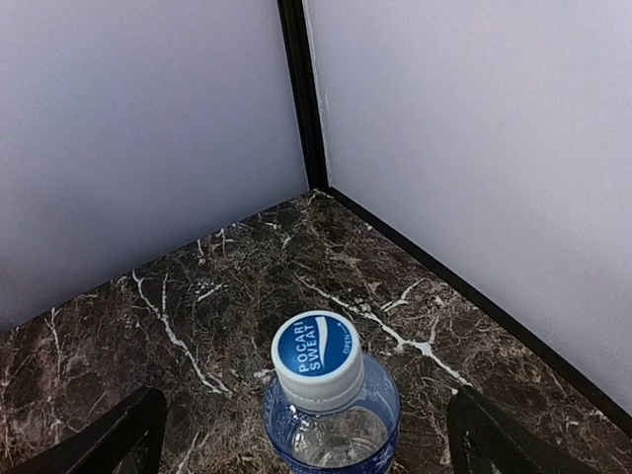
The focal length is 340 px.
Query: Planning a pinch grasp: is the blue label located at <314, 346> narrower than the 12 millimetres finger gap? (yes/no)
Result: No.
Query: The black corner post located at <290, 32> or the blue label located at <314, 346>: which one is nearer the camera? Reply in plain English.
Result: In the comparison between the black corner post located at <290, 32> and the blue label located at <314, 346>, the closer to the camera is the blue label.
